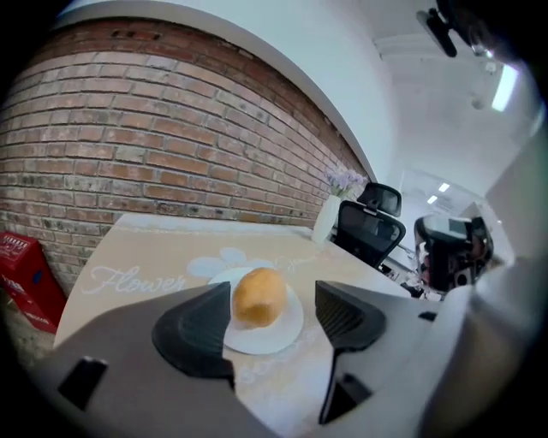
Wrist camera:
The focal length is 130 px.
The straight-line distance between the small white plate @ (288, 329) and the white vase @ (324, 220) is 44.6 cm.
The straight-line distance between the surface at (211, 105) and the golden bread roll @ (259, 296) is 60.2 cm.
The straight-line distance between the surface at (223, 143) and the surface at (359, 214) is 94.5 cm.
